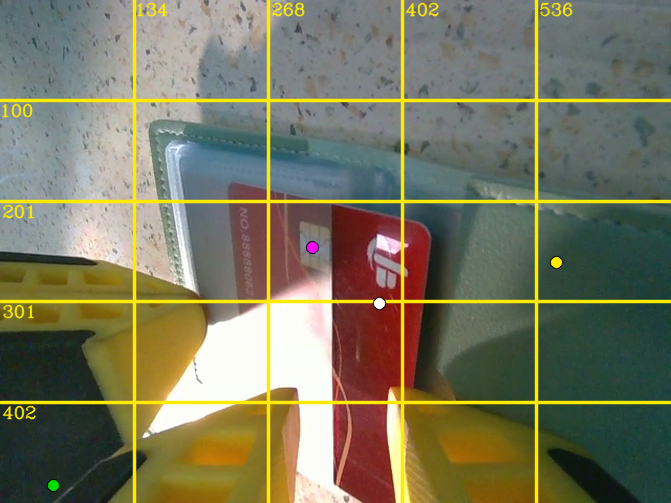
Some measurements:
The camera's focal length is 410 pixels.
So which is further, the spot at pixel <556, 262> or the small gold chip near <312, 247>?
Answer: The small gold chip near <312, 247> is the farther one.
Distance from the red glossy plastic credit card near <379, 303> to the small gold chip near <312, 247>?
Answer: Roughly 1.9 cm.
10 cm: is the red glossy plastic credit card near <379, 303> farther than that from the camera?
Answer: No.
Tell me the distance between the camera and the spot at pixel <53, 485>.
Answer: 9.8 cm.
